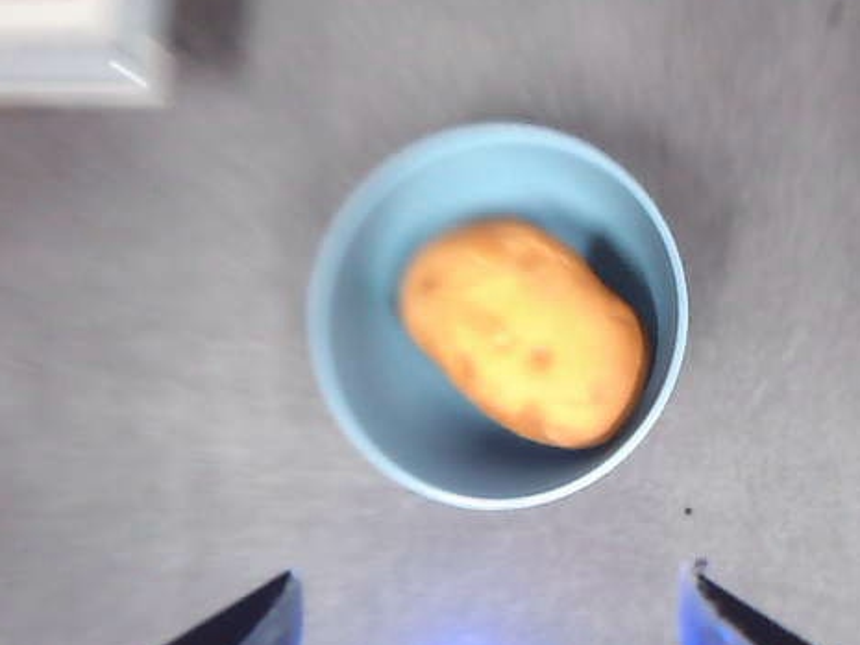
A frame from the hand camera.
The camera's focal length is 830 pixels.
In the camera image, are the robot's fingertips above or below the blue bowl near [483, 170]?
below
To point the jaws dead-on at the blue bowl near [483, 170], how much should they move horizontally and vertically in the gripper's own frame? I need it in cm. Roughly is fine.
left 1, up 5
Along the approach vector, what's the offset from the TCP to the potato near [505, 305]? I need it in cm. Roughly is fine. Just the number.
14
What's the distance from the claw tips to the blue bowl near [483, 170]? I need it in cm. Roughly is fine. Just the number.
19
